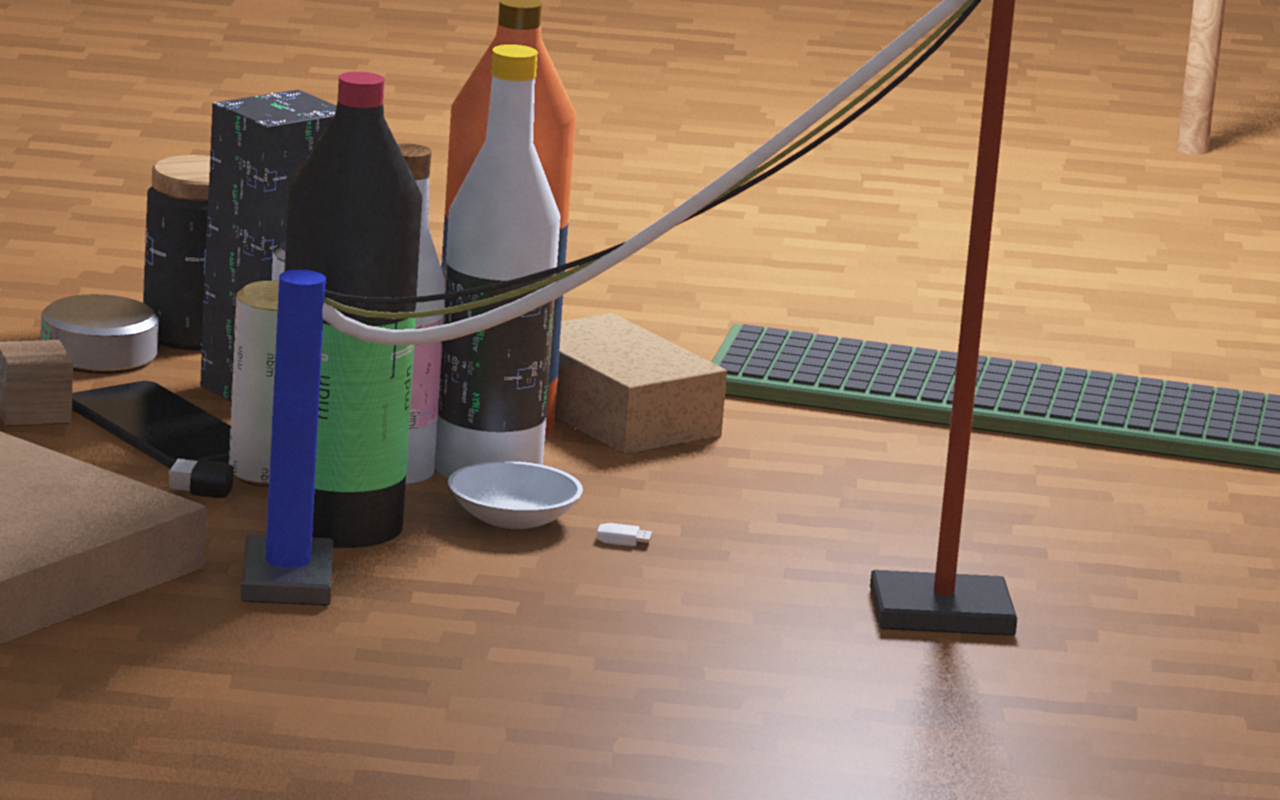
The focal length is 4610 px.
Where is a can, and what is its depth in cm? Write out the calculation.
Location: (102, 332)
Opposite edges: (41, 334), (157, 334)
Span in pixels = 157 - 41 = 116 px
Physical span ≈ 8.4 cm
Depth = focal length · physical span / span in pixels = 4610 · 8.4 / 116 = 333.8 cm
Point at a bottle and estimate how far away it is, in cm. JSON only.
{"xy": [360, 256], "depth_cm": 298.9}
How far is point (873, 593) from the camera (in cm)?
303.1
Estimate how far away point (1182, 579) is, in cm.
311.4
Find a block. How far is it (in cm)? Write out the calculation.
Location: (35, 383)
Opposite edges: (36, 341), (36, 424)
Span in pixels = 424 - 341 = 83 px
Physical span ≈ 6.0 cm
Depth = focal length · physical span / span in pixels = 4610 · 6.0 / 83 = 333.3 cm
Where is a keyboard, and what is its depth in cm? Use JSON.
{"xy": [1004, 395], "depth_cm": 339.1}
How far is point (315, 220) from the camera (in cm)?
298.7
